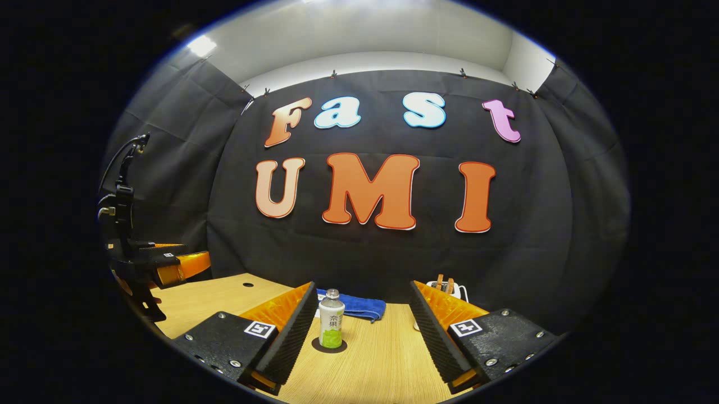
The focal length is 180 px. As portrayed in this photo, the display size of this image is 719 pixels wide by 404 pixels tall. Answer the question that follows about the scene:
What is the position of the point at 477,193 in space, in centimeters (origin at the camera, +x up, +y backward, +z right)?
(5.3, -54.1, 41.0)

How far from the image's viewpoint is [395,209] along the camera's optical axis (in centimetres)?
60.6

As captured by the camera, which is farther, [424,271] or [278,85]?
[278,85]

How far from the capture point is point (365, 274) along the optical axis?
0.618 m

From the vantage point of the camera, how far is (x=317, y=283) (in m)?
0.656

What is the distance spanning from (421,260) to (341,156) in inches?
20.86

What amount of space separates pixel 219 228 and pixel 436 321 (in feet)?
3.509

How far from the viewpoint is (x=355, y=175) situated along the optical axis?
2.141 feet

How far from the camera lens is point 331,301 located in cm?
32.8

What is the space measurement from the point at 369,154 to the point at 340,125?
0.232 metres

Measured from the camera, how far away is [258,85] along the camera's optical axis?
101.0 cm

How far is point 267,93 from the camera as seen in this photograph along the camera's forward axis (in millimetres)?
949

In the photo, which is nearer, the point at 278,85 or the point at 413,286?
the point at 413,286

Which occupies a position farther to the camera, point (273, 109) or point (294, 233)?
point (273, 109)

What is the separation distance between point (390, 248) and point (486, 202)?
1.305 feet

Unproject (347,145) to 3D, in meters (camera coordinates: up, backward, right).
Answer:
(0.282, -0.689, -0.053)

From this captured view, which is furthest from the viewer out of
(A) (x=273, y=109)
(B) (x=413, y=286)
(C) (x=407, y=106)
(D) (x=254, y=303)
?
(A) (x=273, y=109)

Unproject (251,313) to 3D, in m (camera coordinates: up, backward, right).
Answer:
(-0.076, -0.076, -0.068)

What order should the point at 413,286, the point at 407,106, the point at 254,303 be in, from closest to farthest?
the point at 413,286, the point at 254,303, the point at 407,106

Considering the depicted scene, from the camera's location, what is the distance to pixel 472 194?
54.6 centimetres

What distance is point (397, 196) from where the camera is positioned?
60.9 centimetres

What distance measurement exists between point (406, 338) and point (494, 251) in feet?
1.467

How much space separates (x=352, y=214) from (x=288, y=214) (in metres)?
0.275
